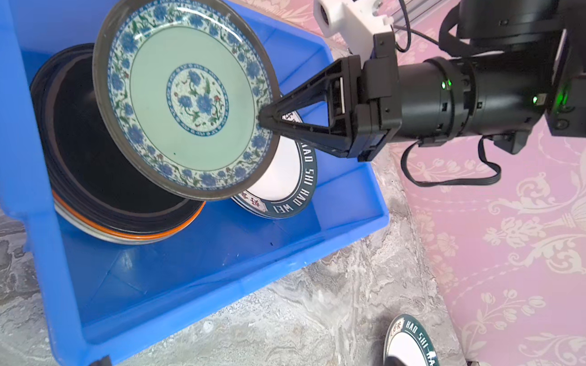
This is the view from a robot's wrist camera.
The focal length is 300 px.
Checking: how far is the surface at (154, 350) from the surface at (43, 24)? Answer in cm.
Approximately 26 centimeters.
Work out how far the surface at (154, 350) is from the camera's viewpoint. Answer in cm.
Close to 23 centimeters.
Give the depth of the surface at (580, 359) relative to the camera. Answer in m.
It's roughly 0.63 meters from the lens.
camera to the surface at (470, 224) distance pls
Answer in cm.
I'd say 72 centimeters.
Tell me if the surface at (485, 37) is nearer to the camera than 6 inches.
no
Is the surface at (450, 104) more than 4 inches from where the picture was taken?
yes
